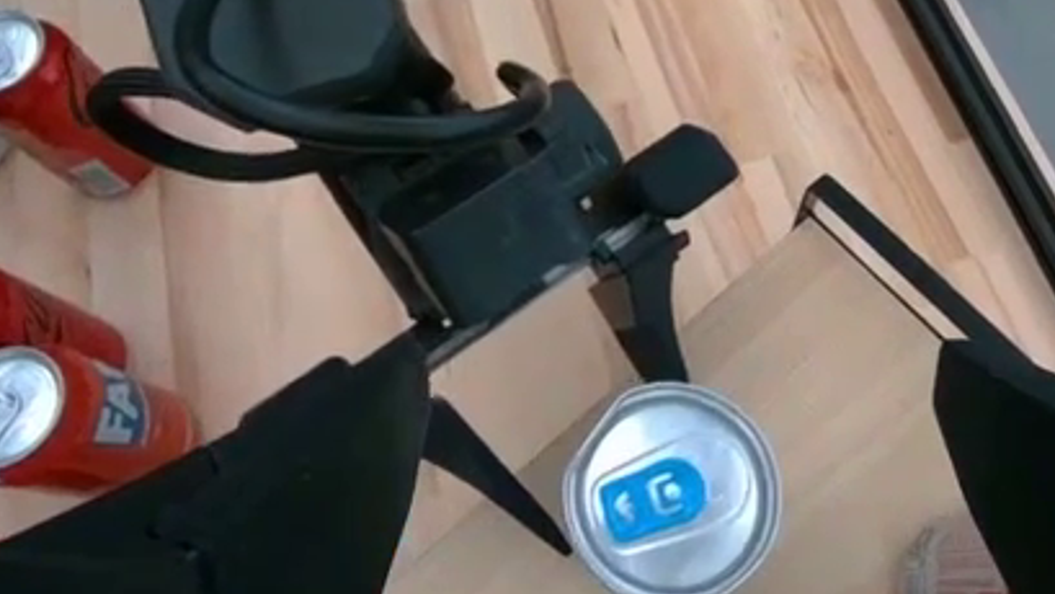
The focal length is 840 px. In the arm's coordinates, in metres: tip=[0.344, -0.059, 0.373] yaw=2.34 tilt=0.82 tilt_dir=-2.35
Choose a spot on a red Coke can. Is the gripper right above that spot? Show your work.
Red Coke can: pixel (55, 424)
Going straight down, the gripper lands at: (666, 501)
Error right in the image ≈ -0.264 m
Error up in the image ≈ 0.052 m
Image right, in the arm's axes = (cos(yaw), sin(yaw)) = (cos(2.34), sin(2.34)) = (-0.696, 0.718)
Image up, in the arm's axes = (-sin(yaw), cos(yaw)) = (-0.718, -0.696)
Move = error right * image right + error up * image up = -0.264 * (-0.696, 0.718) + 0.052 * (-0.718, -0.696) = (0.146, -0.226) m
Target = tip + move = (0.344, -0.059) + (0.146, -0.226) = (0.490, -0.285) m
Length of the move = sqrt(0.146^2 + (-0.226)^2) = 0.269 m
Lined up (within 0.02 m)? 0.269 >= 0.02, so no
